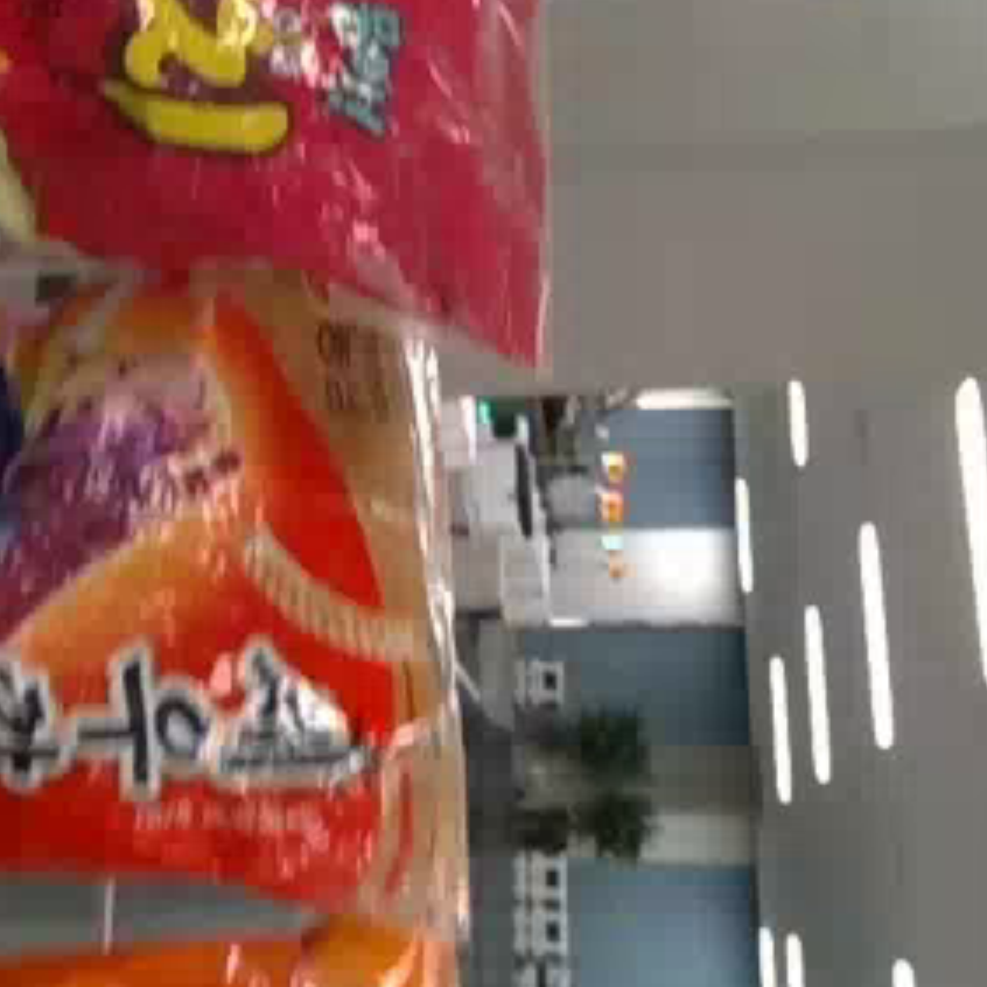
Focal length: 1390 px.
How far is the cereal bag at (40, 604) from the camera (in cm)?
30.4
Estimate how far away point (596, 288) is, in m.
1.941
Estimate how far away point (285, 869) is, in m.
0.290
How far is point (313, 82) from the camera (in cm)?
27.9
